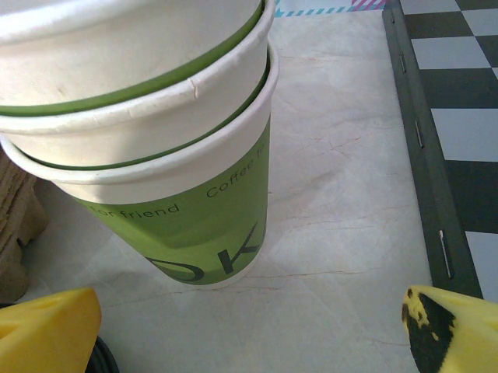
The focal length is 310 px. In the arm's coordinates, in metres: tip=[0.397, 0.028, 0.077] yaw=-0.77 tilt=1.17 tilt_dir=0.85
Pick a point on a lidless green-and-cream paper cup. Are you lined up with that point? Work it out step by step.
Lidless green-and-cream paper cup: at (189, 207)
Going straight down, the gripper lands at: (265, 353)
Error right in the image: about -0.016 m
Error up in the image: about 0.021 m
Image right, in the arm's axes = (cos(yaw), sin(yaw)) = (cos(-0.77), sin(-0.77)) = (0.718, -0.696)
Image up, in the arm's axes = (-sin(yaw), cos(yaw)) = (0.696, 0.718)
Move = error right * image right + error up * image up = -0.016 * (0.718, -0.696) + 0.021 * (0.696, 0.718) = (0.003, 0.026) m
Goal = tip + move = (0.397, 0.028) + (0.003, 0.026) = (0.400, 0.054) m
Distance to move = sqrt(0.003^2 + 0.026^2) = 0.026 m
Lined up (within 0.02 m)? 0.026 >= 0.02, so no
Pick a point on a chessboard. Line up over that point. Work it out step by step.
Chessboard: at (441, 40)
Going straight down, the gripper lands at: (265, 353)
Error right in the image: about 0.134 m
Error up in the image: about 0.182 m
Image right, in the arm's axes = (cos(yaw), sin(yaw)) = (cos(-0.77), sin(-0.77)) = (0.718, -0.696)
Image up, in the arm's axes = (-sin(yaw), cos(yaw)) = (0.696, 0.718)
Move = error right * image right + error up * image up = 0.134 * (0.718, -0.696) + 0.182 * (0.696, 0.718) = (0.223, 0.037) m
Goal = tip + move = (0.397, 0.028) + (0.223, 0.037) = (0.620, 0.065) m
Distance to move = sqrt(0.223^2 + 0.037^2) = 0.226 m
Lined up to begin with (within 0.02 m)? 0.226 >= 0.02, so no
